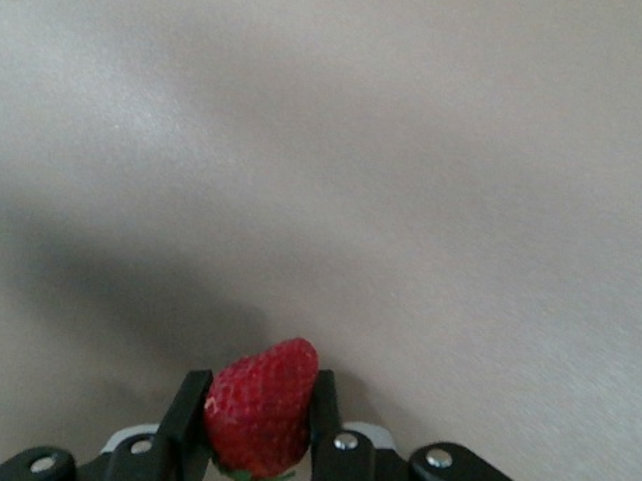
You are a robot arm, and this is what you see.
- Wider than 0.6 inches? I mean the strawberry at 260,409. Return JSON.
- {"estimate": true}
